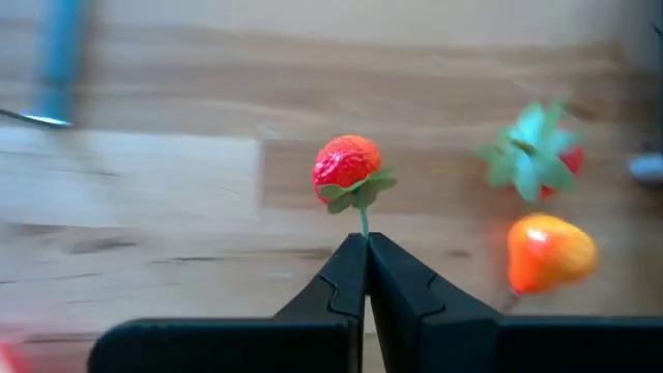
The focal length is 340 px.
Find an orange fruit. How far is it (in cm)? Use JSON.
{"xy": [553, 258], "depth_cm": 13.5}
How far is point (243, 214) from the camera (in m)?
0.156
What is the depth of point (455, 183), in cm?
16.0
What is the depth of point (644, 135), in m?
0.164
